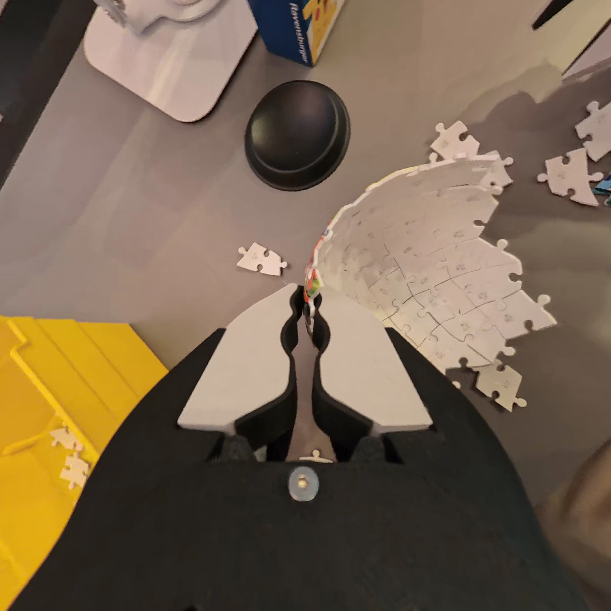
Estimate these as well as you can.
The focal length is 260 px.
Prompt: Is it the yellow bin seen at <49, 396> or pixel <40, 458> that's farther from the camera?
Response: Pixel <40, 458> is further away.

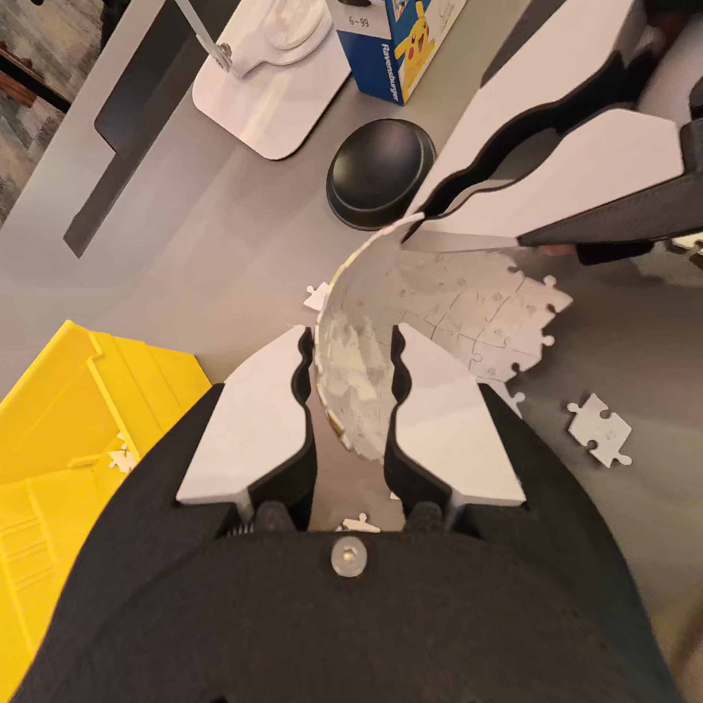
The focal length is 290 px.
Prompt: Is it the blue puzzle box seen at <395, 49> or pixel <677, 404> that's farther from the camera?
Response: The blue puzzle box seen at <395, 49> is further away.

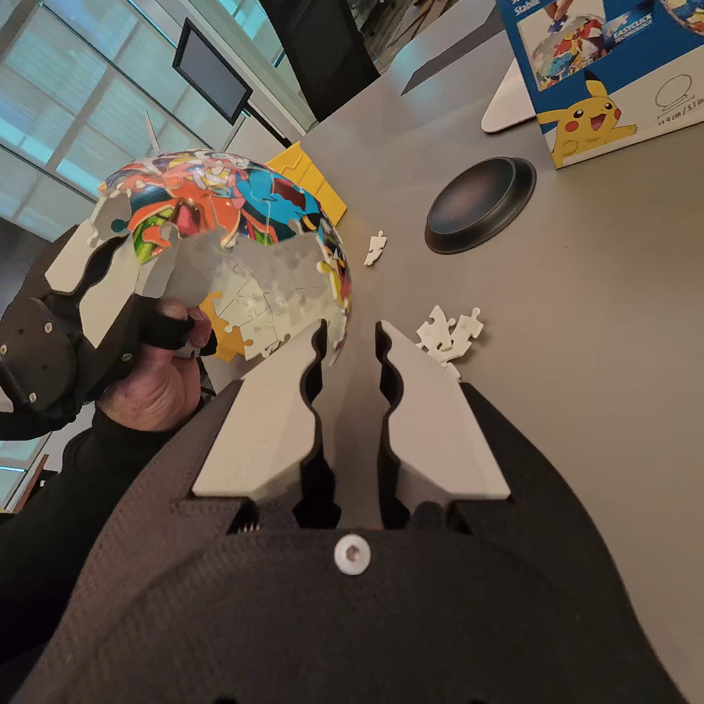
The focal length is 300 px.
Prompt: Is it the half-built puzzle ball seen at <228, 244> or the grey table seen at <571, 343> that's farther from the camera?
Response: The grey table is further away.

